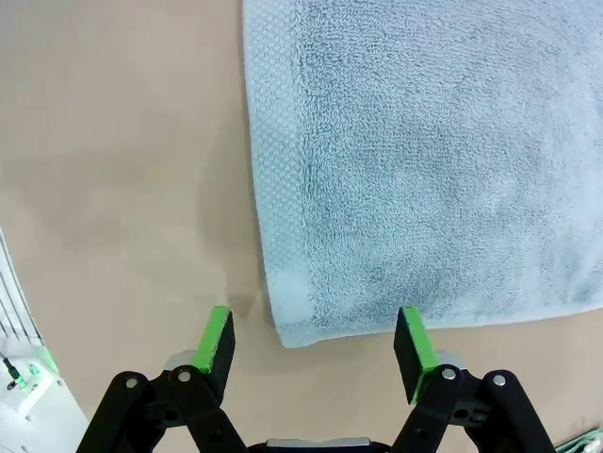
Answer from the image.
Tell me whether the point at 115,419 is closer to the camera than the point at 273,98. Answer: yes
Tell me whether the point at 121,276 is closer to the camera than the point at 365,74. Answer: no
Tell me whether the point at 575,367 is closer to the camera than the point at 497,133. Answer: no
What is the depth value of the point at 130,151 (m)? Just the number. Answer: 0.129
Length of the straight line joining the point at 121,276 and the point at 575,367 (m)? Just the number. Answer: 0.305
